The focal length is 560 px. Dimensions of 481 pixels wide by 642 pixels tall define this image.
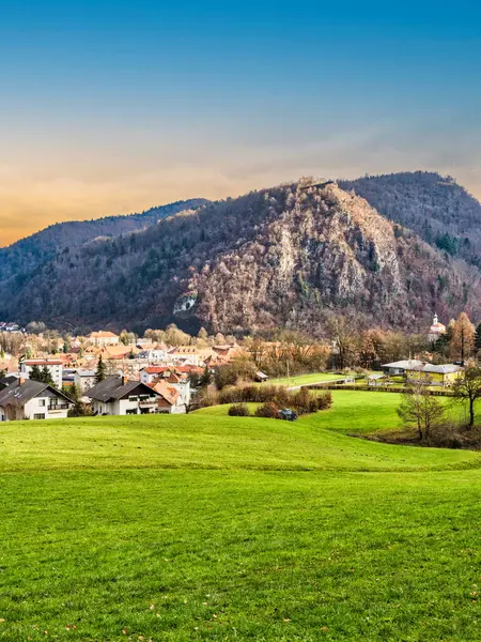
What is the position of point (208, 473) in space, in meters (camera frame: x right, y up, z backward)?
(-1.61, -7.77, -28.80)

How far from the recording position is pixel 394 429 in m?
60.8

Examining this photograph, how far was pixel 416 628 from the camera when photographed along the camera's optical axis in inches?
433

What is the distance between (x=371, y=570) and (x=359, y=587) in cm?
111

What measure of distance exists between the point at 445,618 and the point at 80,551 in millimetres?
9924

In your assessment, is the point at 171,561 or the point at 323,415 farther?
the point at 323,415

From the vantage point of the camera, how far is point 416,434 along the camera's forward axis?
57.1 metres

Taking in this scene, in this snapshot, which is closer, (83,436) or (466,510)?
(466,510)

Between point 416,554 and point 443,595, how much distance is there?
8.27ft

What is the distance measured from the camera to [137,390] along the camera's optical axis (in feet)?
233

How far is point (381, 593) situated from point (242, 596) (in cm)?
309

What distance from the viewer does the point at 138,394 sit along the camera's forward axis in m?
71.2

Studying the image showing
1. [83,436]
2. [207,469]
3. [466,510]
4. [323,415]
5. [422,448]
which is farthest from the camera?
[323,415]

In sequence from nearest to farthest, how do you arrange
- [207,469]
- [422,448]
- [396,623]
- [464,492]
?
[396,623]
[464,492]
[207,469]
[422,448]

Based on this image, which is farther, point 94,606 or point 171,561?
point 171,561

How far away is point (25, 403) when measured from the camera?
63188mm

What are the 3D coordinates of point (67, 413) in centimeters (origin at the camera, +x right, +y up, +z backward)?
(-2168, -1161, -7094)

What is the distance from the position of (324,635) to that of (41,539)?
32.9ft

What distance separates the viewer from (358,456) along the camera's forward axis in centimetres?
4047

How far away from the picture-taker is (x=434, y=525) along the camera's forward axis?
57.0ft

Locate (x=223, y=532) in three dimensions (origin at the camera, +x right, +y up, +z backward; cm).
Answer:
(-52, -659, -1764)

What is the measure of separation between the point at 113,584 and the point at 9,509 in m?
8.88

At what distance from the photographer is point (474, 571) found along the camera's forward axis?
13.4 m
